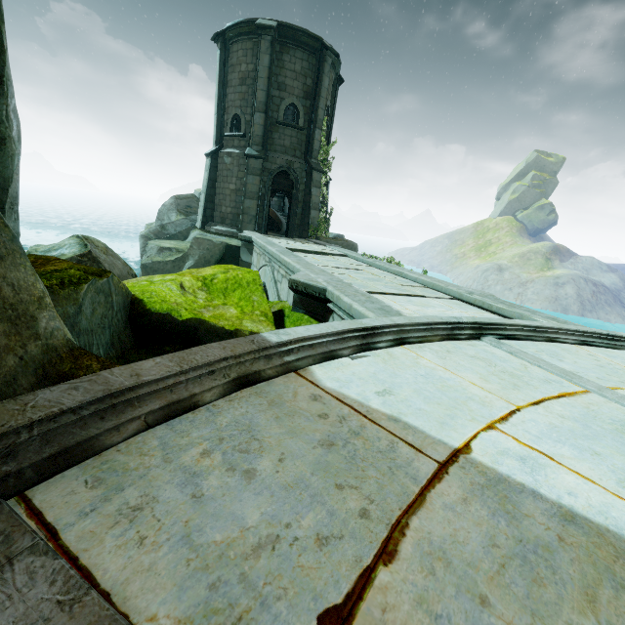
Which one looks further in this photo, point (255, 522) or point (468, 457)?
point (468, 457)

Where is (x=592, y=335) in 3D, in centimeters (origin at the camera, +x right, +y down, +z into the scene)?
(430, 35, 480)

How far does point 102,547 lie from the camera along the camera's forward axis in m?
1.10

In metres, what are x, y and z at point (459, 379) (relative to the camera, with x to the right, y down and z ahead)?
(1.35, 0.62, 2.88)

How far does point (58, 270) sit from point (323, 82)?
699 inches

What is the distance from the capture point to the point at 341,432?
1902 mm

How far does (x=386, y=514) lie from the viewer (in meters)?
1.40

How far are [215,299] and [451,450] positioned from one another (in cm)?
456

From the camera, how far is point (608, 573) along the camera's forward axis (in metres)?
1.28

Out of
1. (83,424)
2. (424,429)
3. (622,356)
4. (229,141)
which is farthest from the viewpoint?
(229,141)

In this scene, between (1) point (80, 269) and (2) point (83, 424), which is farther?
(1) point (80, 269)

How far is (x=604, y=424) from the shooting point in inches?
97.3

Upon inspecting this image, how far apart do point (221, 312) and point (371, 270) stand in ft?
20.0

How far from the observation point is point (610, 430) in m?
2.40

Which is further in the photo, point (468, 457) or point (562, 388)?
point (562, 388)

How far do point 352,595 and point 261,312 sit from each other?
465cm

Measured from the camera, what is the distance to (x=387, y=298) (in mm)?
6305

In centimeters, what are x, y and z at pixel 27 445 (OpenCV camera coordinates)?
(-123, 57, 135)

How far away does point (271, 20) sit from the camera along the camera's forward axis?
14.7 metres

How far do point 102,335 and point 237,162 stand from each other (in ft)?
52.0

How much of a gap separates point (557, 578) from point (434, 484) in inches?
20.9

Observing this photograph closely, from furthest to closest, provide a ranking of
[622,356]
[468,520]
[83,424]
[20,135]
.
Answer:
[20,135] → [622,356] → [83,424] → [468,520]

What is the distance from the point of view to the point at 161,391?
1847 millimetres
